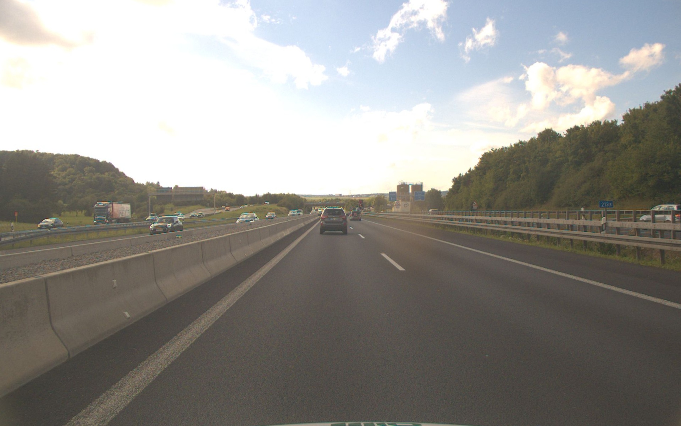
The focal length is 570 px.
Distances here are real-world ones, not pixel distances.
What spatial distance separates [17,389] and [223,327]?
307 centimetres

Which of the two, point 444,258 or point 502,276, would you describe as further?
point 444,258

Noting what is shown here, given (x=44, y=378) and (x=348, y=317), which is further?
(x=348, y=317)

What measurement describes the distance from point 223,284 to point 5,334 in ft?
23.1

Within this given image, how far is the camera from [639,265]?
16392mm

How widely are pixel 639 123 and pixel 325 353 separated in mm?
71730

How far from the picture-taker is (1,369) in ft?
15.4

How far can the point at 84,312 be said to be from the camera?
21.1 ft

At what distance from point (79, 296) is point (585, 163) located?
76.0 metres

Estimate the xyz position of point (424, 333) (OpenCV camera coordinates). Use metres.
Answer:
(1.00, 1.50, 7.25)

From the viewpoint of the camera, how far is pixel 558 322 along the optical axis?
26.7 feet

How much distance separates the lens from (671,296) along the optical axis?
10.4 m

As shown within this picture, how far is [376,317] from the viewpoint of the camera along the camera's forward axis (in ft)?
27.3

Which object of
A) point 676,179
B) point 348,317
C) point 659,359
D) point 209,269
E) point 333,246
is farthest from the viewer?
point 676,179

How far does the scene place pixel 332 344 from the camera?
21.9 ft

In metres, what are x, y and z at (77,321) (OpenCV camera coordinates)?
(-2.95, 1.17, 6.30)

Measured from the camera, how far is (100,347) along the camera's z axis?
21.0 feet

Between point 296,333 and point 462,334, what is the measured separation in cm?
210

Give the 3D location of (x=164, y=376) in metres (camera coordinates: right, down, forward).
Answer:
(-1.71, 1.50, 5.41)

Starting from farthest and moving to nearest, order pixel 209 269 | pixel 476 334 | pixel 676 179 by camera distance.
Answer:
pixel 676 179 > pixel 209 269 > pixel 476 334

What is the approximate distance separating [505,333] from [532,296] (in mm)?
3528

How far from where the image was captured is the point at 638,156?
53.8 metres

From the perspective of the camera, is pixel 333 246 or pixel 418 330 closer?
pixel 418 330
